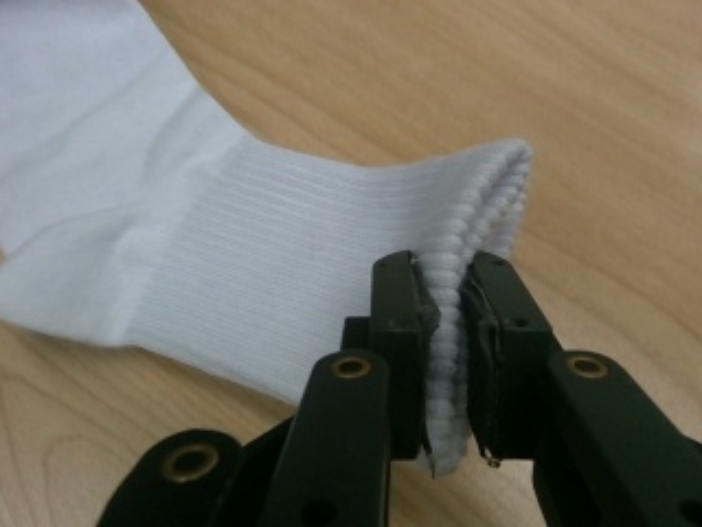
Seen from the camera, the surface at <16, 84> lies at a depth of 20.2 cm.
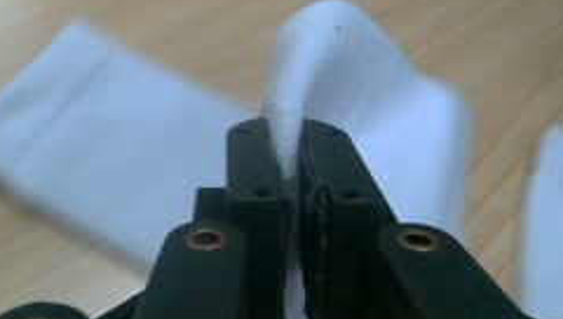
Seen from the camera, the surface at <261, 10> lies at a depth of 22.3 cm.
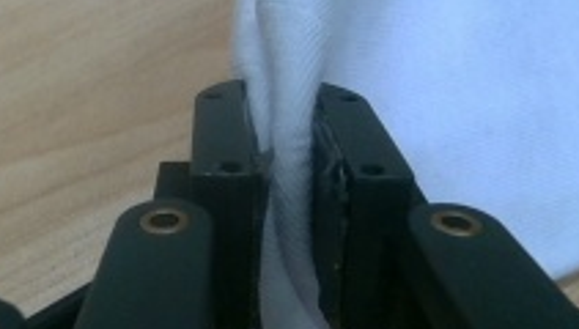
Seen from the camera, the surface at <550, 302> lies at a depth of 6.5 cm.
